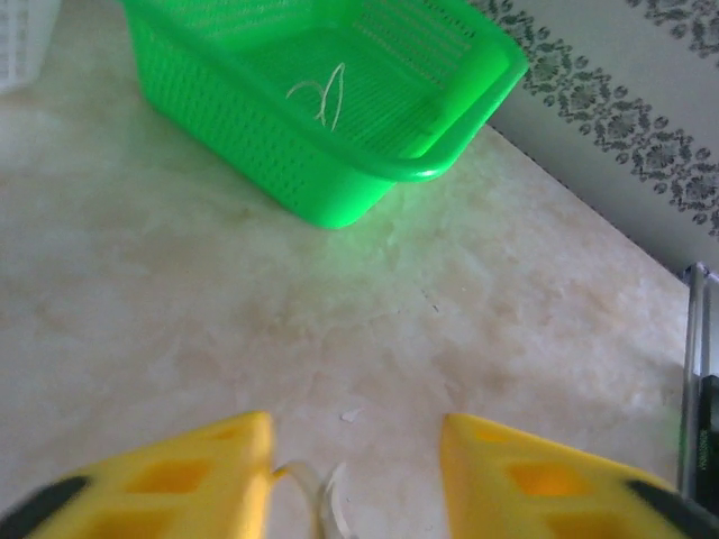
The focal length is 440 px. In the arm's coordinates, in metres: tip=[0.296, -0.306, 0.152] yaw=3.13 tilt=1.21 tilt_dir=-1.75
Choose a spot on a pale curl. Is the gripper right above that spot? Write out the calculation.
Pale curl: at (328, 501)
Where the gripper would land: below the image
Error right in the image ~ 0.047 m
Error up in the image ~ 0.024 m
Image right, in the arm's axes = (cos(yaw), sin(yaw)) = (cos(3.13), sin(3.13)) = (-1.000, 0.012)
Image up, in the arm's axes = (-sin(yaw), cos(yaw)) = (-0.012, -1.000)
Move = error right * image right + error up * image up = 0.047 * (-1.000, 0.012) + 0.024 * (-0.012, -1.000) = (-0.047, -0.023) m
Goal = tip + move = (0.296, -0.306) + (-0.047, -0.023) = (0.249, -0.329) m
Distance to move = sqrt((-0.047)**2 + (-0.023)**2) = 0.052 m
Lined up (within 0.02 m)? 0.052 >= 0.02, so no
